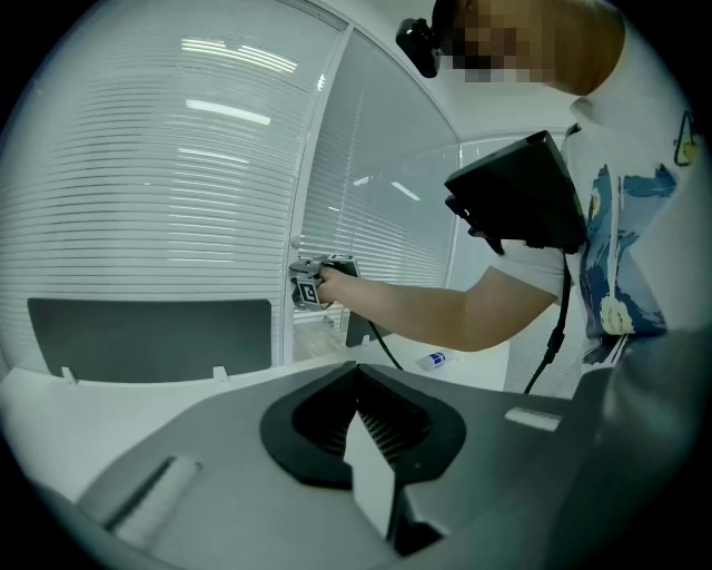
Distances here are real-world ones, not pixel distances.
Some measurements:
The vector from the point at (x=460, y=163) to the point at (x=482, y=262) has a length of 0.88 meters.
Out of the point at (x=270, y=227) and the point at (x=460, y=163), closest to the camera is the point at (x=270, y=227).
In camera coordinates, the point at (x=226, y=159) has a depth of 0.32 meters.
Seen from the camera, of the point at (x=482, y=262) and the point at (x=377, y=140) the further one is the point at (x=482, y=262).
The straight-line distance between the point at (x=391, y=134) and the point at (x=377, y=140) is 0.12 meters.
The camera sees the point at (x=391, y=134) at a depth of 0.64 meters.
Measured point to point, the point at (x=270, y=227) and the point at (x=314, y=159) are 0.27 meters apart.
In camera coordinates, the point at (x=314, y=159) has a depth of 0.47 meters.
